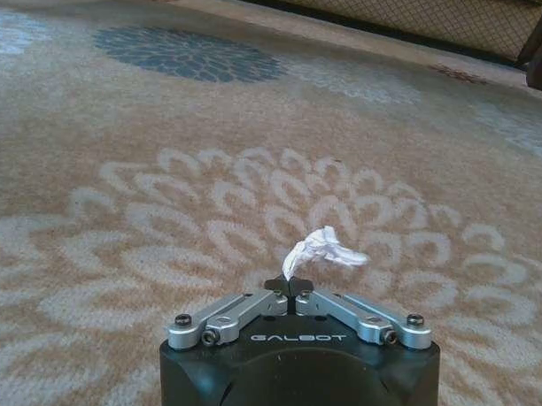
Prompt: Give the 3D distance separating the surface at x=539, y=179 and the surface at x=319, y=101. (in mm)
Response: 349 mm

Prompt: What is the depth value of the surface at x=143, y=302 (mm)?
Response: 203 mm

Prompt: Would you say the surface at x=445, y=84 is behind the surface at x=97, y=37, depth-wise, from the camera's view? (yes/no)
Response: yes

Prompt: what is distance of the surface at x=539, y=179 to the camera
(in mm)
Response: 500 mm

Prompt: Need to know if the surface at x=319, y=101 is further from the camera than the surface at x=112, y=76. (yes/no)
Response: yes

